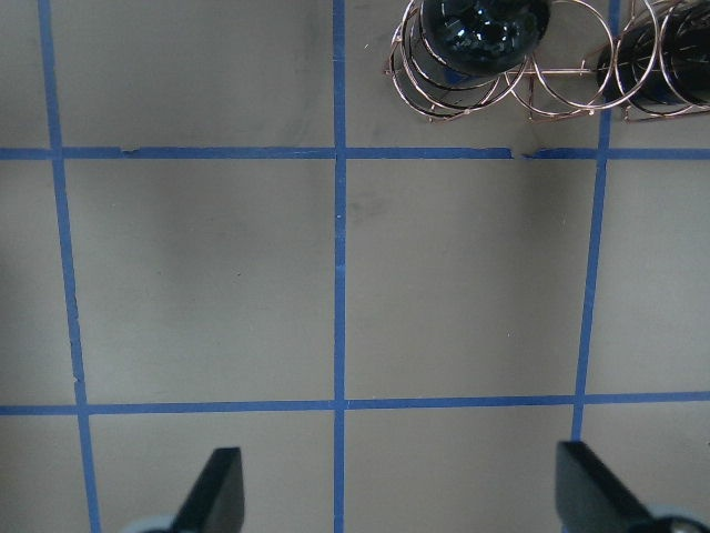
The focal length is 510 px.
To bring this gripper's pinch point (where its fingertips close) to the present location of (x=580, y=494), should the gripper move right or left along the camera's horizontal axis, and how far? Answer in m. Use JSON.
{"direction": "right", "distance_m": 0.044}

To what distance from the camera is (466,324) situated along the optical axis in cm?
49.0

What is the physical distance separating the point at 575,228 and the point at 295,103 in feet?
0.913

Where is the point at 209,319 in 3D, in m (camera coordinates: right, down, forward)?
(-0.142, 0.052, 0.478)

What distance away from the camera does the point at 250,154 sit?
45.0cm

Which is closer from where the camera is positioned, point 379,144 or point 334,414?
point 379,144

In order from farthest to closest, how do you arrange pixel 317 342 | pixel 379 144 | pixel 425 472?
pixel 425 472 → pixel 317 342 → pixel 379 144

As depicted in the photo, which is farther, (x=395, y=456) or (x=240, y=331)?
(x=395, y=456)

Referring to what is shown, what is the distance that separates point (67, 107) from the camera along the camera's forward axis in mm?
435

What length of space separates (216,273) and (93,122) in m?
0.165

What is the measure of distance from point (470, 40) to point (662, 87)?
173 mm

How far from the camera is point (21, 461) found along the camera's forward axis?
19.58 inches

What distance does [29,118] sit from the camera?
43.5 cm

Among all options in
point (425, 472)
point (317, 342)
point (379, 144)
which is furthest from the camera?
point (425, 472)

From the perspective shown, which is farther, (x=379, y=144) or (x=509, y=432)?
(x=509, y=432)

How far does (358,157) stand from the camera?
455mm

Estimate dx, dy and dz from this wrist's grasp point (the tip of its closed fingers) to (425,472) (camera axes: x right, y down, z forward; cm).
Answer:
(5.4, 15.2, 36.1)

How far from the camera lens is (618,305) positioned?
49.4 centimetres

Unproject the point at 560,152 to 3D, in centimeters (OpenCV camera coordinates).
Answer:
(18.0, -10.0, 46.2)

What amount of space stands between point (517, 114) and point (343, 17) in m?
0.173

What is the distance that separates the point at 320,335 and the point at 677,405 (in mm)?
370

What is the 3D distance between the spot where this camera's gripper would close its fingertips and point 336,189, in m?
0.327

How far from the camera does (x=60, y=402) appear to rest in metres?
0.487

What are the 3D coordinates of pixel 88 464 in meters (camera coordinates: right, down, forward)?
(-0.269, 0.198, 0.501)

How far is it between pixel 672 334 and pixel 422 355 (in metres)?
0.248

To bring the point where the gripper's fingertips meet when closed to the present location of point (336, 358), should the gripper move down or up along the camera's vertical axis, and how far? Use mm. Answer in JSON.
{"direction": "down", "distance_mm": 31}

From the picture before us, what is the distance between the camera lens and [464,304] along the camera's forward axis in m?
0.487
